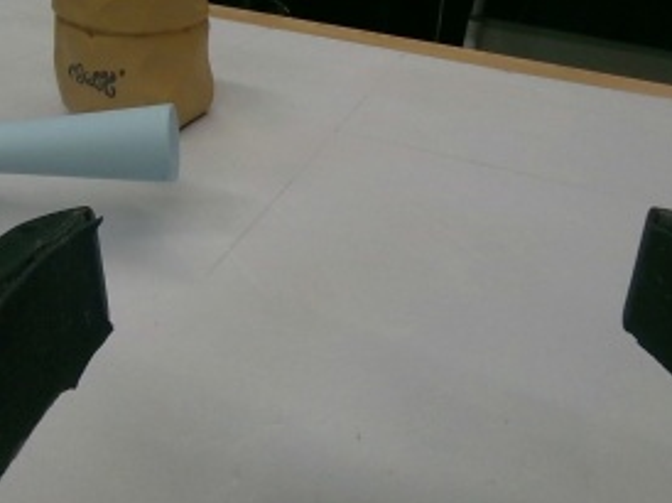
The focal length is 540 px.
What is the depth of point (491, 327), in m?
0.190
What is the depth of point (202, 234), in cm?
22.5
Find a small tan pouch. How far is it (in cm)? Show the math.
Pixel: (131, 23)
Opposite edges: (55, 42), (207, 42)
Size in pixels = 207 - 55 = 152 px
Physical size ≈ 7.7 cm
Depth = focal length * physical size / size in pixels = 540 * 7.7 / 152 = 27.4 cm
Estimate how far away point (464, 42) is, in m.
1.620
